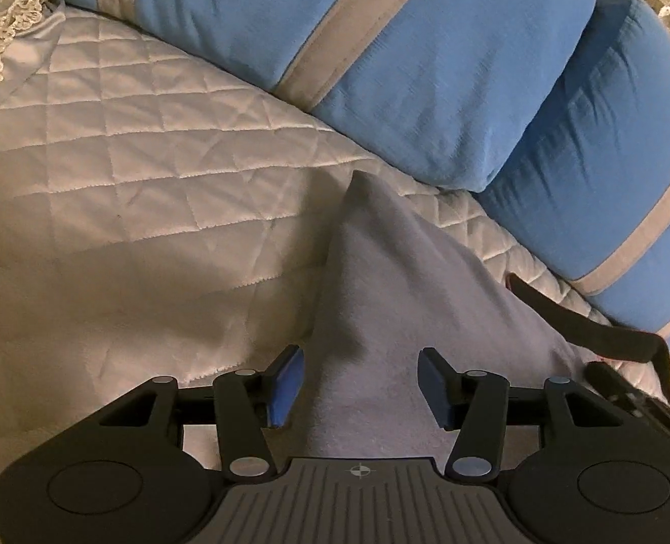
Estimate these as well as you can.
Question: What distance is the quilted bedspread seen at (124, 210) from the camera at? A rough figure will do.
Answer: 8 inches

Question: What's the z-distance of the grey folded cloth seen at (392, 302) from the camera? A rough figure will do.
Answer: 8 inches

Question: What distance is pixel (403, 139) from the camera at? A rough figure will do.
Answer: 13 inches

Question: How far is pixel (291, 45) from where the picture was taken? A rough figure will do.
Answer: 10 inches

